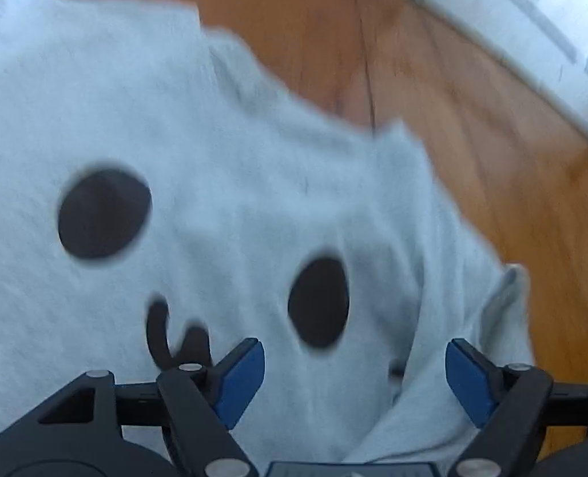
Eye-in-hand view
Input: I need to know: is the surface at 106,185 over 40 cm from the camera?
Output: no
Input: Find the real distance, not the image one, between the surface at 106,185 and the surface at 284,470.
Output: 17.4 cm
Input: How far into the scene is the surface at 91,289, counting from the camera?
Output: 16.7 cm
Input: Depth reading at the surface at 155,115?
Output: 23.5 cm
